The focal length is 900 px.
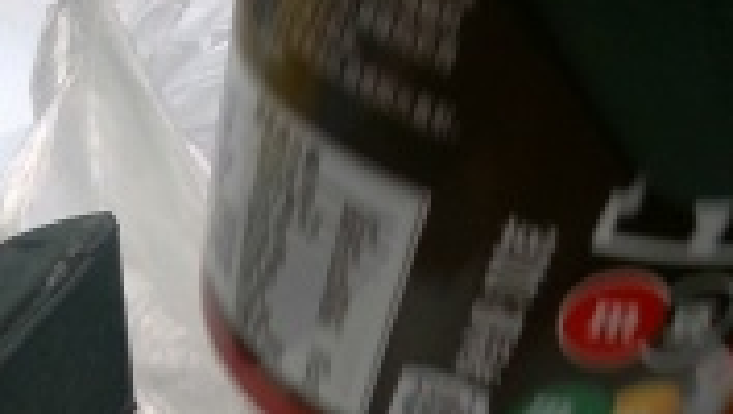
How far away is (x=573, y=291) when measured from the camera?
0.210 feet

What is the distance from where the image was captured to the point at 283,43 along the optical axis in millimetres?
64

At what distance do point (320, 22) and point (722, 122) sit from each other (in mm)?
27

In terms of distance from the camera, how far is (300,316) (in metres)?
0.077

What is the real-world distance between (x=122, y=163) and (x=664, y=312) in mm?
128

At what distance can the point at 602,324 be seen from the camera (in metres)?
0.066

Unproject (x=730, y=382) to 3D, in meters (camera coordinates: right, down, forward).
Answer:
(0.032, 0.016, 0.078)

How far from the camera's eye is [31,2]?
37.5cm

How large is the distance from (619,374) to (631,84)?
29mm

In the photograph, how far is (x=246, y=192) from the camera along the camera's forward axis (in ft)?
0.262

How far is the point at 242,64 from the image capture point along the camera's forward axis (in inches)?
3.01

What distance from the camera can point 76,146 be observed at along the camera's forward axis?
0.176 meters

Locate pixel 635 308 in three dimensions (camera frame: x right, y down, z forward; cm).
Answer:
(2.0, 0.7, 6.6)

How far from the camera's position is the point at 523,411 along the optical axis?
0.071 m

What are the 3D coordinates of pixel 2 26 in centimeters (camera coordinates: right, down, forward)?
(-14.4, -7.1, 35.7)

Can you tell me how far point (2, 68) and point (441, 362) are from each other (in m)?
0.306

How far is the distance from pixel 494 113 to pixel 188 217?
0.119 meters
